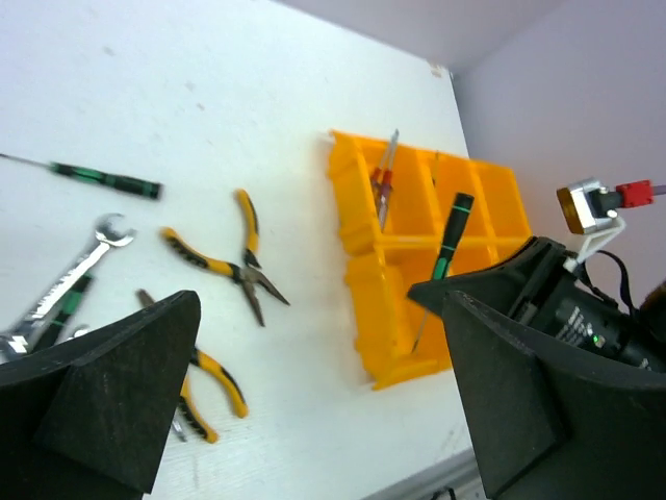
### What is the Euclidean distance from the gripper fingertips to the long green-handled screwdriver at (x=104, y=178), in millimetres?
About 346 millimetres

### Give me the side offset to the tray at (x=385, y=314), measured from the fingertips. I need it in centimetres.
Right: 6.5 centimetres

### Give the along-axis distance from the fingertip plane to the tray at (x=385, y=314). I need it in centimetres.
About 17.0 centimetres

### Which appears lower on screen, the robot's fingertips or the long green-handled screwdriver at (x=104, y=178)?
The robot's fingertips

